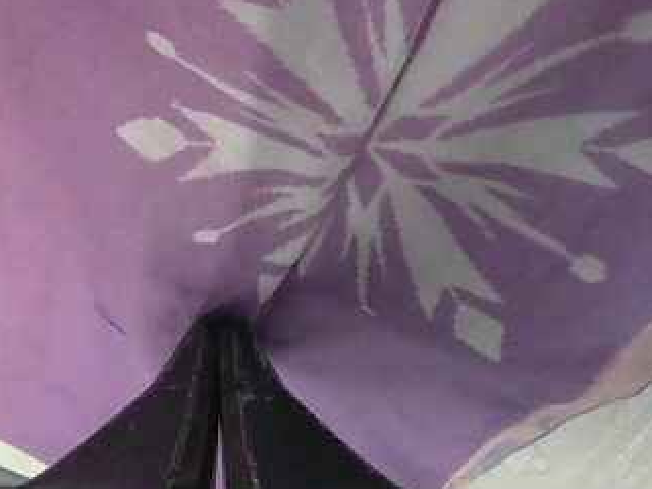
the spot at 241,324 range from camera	138mm
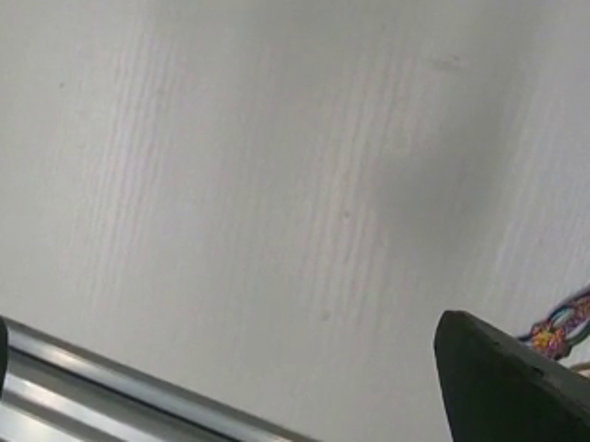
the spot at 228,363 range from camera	332mm
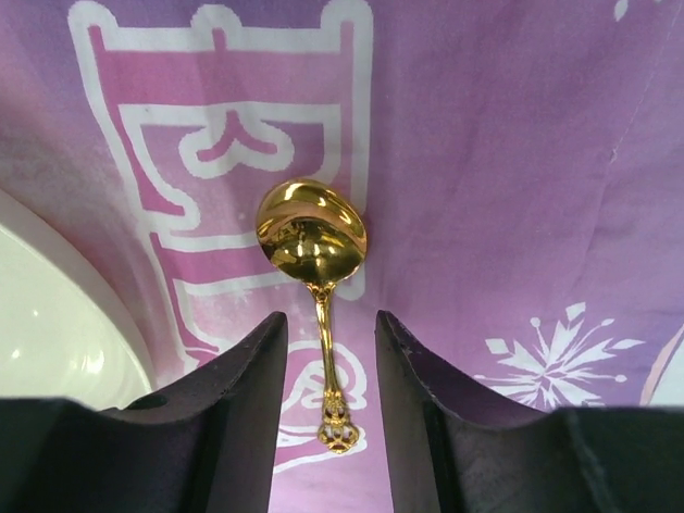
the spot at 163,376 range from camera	184mm
